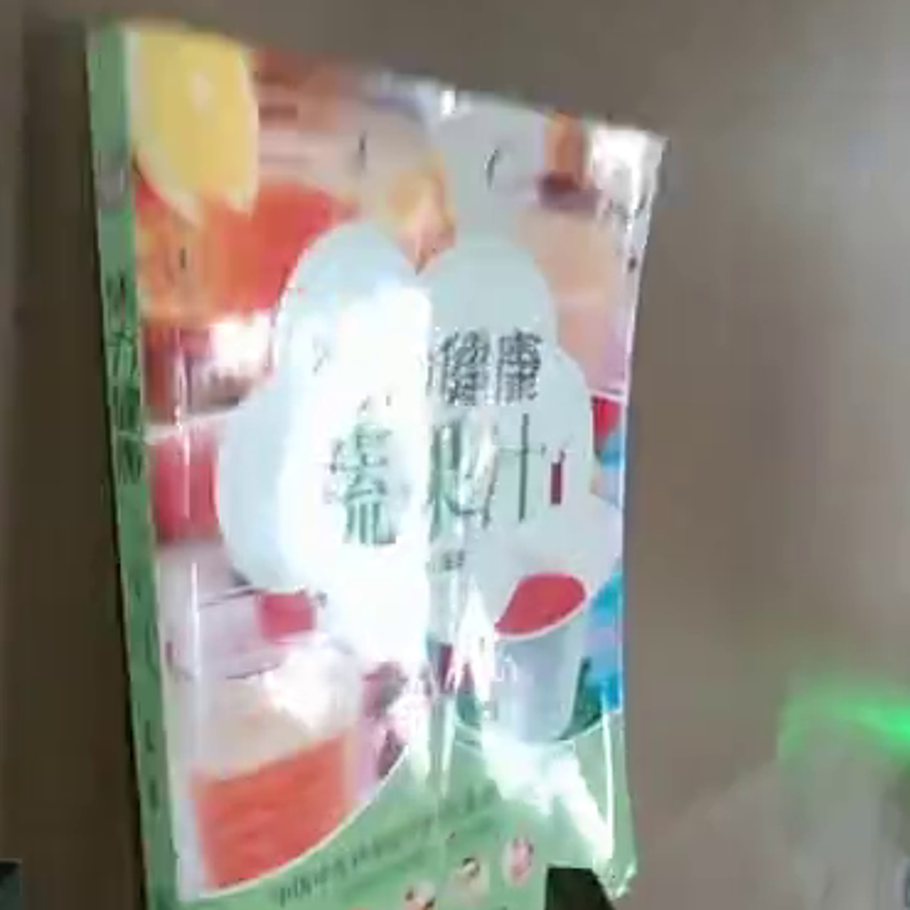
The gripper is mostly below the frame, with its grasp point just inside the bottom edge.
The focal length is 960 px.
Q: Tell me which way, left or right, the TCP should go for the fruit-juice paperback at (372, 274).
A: right
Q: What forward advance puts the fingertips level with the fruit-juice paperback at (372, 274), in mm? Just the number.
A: 82
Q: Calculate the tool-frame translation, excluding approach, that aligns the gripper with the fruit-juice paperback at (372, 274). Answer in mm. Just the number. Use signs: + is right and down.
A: (14, -112)
